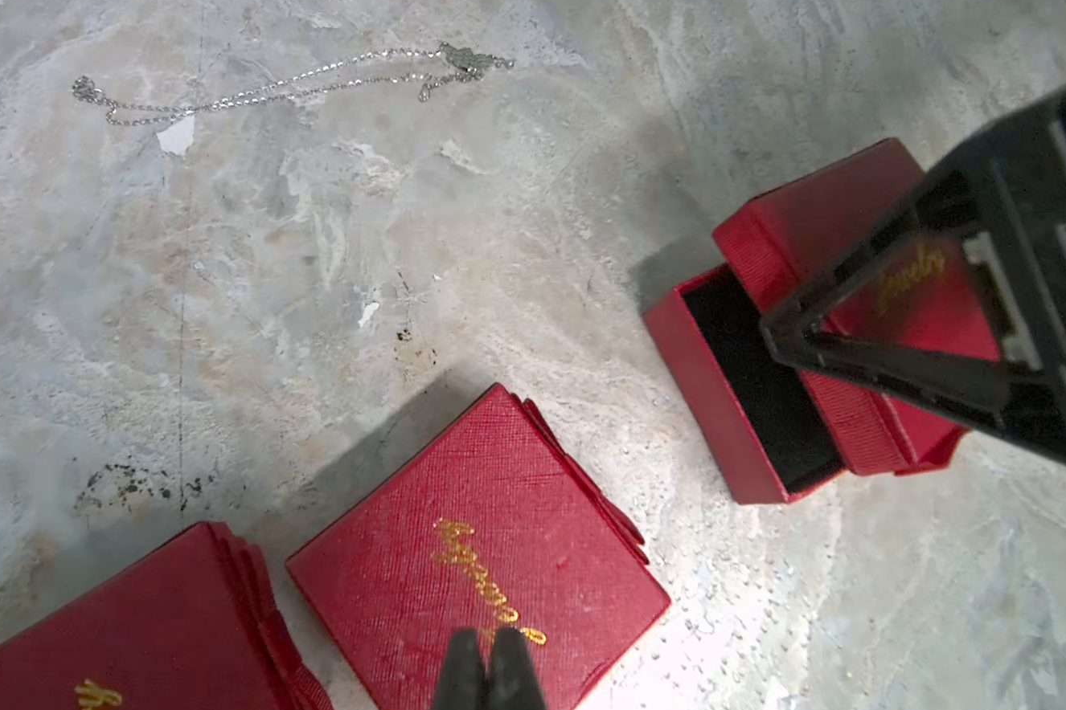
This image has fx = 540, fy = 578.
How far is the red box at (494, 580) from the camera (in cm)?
15.5
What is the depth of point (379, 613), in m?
0.158
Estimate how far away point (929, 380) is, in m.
0.136
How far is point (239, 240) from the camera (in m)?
0.223
